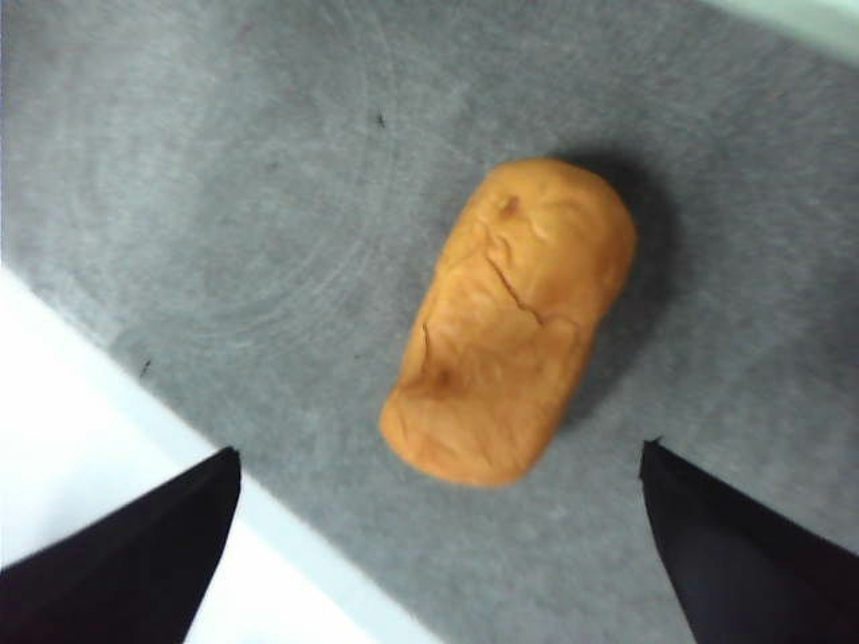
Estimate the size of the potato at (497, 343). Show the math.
Real size ≈ 8.8 cm
Edges: (437, 476), (578, 168)
Size in the image = √((578 - 437)² + (476 - 168)²) = 339 px
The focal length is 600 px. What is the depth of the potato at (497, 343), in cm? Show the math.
Depth = focal length × real size / size in the image = 600 × 8.8 / 339 = 15.6 cm
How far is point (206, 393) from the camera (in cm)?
24.4
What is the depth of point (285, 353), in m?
0.23
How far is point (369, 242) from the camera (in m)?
0.21
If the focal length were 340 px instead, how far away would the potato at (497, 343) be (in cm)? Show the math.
Depth = focal length × real size / size in the image = 340 × 8.8 / 339 = 8.8 cm
